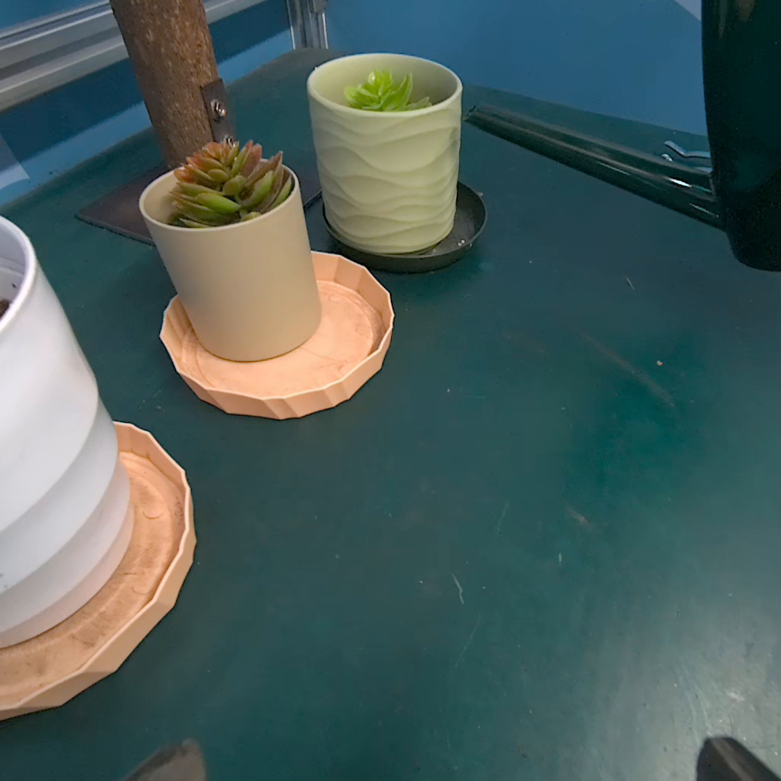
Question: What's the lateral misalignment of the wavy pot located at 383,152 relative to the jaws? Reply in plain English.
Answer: 5 cm to the left, more or less.

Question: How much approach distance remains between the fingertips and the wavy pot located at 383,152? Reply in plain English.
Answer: 31 cm in the pointing direction.

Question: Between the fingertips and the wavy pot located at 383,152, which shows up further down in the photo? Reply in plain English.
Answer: In the photo, the fingertips appear further down.

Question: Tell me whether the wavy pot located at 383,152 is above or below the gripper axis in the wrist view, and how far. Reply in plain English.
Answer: 10 cm up in the wrist view.

